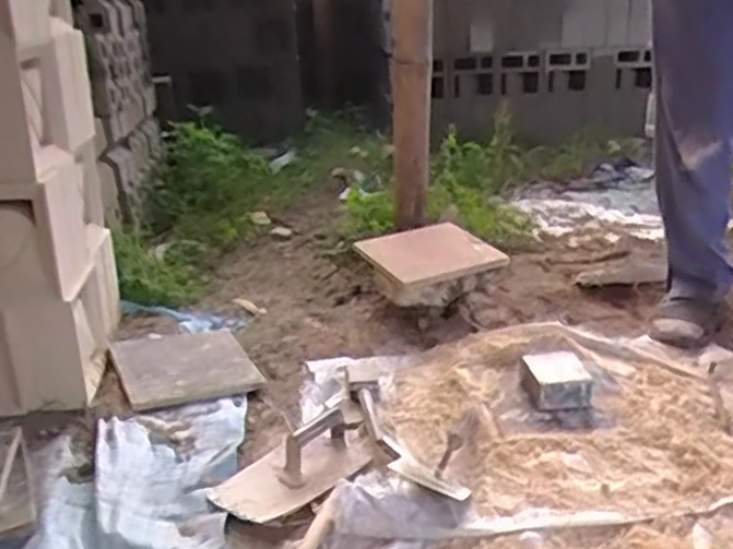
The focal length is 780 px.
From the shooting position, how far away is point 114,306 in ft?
4.89

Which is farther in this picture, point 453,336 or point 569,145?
point 569,145

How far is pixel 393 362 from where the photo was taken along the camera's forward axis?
4.776 ft

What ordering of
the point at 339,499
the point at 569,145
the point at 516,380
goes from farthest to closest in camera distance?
the point at 569,145 → the point at 516,380 → the point at 339,499

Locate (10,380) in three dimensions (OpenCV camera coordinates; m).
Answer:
(-0.581, 0.173, 1.268)

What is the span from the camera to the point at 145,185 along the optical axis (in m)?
2.03

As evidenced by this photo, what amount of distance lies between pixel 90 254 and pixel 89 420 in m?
0.30

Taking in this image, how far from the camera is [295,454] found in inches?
44.47

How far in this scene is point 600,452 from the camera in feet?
3.82

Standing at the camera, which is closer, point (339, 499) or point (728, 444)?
point (339, 499)

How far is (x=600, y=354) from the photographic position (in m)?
1.44

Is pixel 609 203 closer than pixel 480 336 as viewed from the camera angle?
No

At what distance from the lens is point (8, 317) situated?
119.9 centimetres

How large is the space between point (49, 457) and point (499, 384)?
2.390 feet

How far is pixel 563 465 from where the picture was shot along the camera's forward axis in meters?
1.14

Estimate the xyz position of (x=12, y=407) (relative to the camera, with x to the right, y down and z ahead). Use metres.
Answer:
(-0.590, 0.222, 1.295)

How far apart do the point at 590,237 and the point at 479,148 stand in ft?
1.78

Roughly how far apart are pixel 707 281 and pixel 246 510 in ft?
3.39

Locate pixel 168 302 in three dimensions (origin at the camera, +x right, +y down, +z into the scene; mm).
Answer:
(-420, 60, 1649)

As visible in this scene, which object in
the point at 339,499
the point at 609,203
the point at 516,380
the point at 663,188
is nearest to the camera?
the point at 339,499

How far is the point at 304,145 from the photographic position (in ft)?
9.61

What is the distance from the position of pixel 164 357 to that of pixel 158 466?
1.015 ft

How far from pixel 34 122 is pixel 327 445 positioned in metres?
0.65
